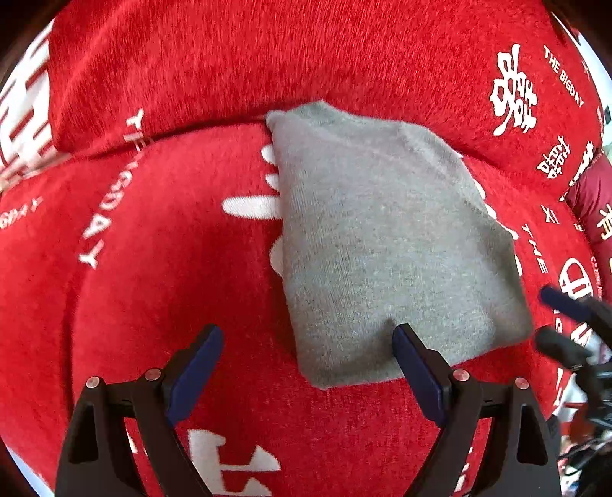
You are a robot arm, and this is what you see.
Distance between the point at <108, 209> and the red printed blanket at <161, 275> please
(Unit: mm) Answer: ~154 millimetres
Depth reading at the red printed blanket at <161, 275>? (Unit: mm) Answer: ~173 millimetres
How far from the camera would you say the point at <174, 314> is? (Unit: mm) Answer: ~158 millimetres
